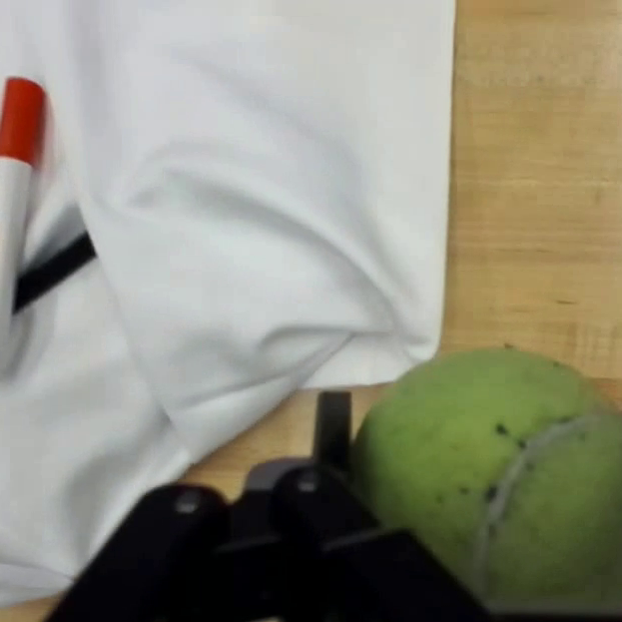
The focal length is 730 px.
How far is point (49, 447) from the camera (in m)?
0.346
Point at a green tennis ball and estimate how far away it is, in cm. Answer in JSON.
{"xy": [510, 479], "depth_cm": 13.4}
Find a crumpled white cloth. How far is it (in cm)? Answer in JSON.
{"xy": [253, 219], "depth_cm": 31.9}
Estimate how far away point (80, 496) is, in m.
0.348
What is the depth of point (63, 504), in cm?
34.7
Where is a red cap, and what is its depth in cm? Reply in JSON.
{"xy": [20, 123], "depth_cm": 33.3}
